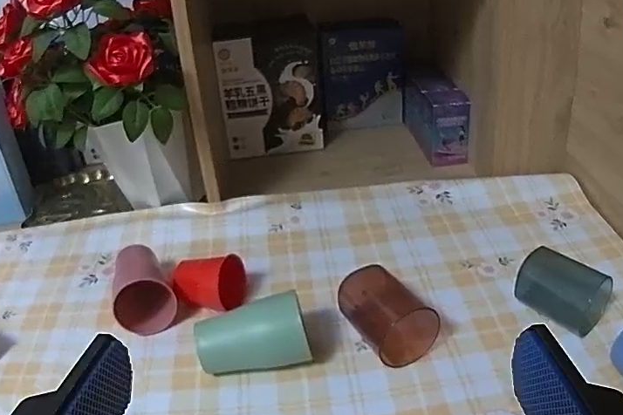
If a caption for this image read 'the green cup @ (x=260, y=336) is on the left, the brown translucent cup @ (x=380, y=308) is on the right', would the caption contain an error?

No.

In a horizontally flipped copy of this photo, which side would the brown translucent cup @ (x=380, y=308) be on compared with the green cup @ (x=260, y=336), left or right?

Left.

